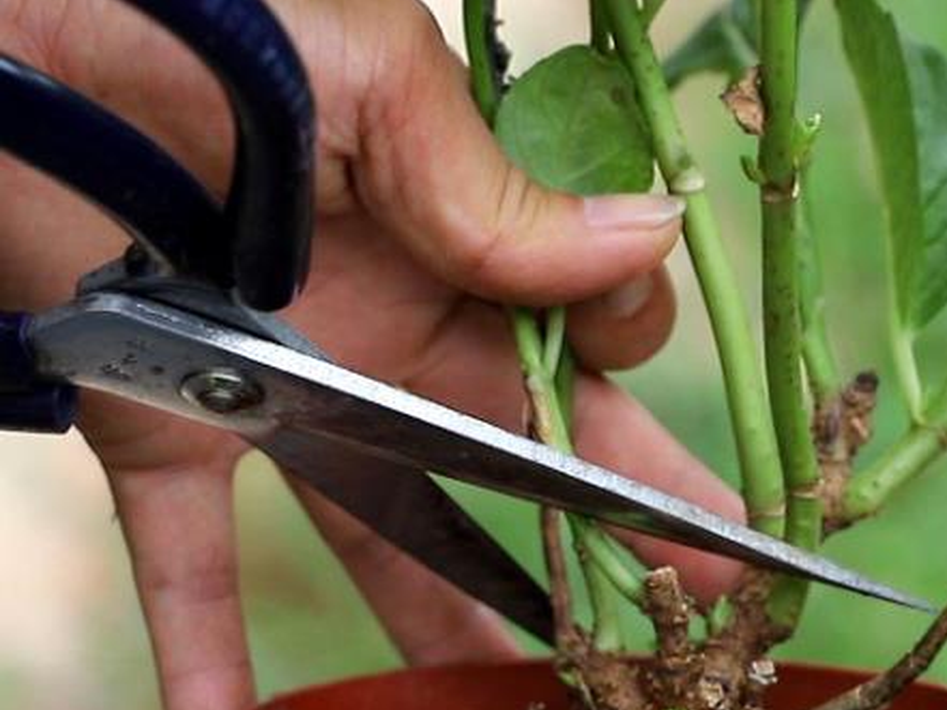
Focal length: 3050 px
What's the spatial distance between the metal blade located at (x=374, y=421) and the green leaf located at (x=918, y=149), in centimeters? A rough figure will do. My estimate is 8 cm.
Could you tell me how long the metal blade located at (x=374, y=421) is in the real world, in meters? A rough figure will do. Somewhere around 0.10 m.
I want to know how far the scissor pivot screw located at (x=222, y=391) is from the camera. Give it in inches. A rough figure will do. I'd say 13 in.
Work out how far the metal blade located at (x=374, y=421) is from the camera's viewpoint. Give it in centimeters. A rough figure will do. I'd estimate 32 cm.
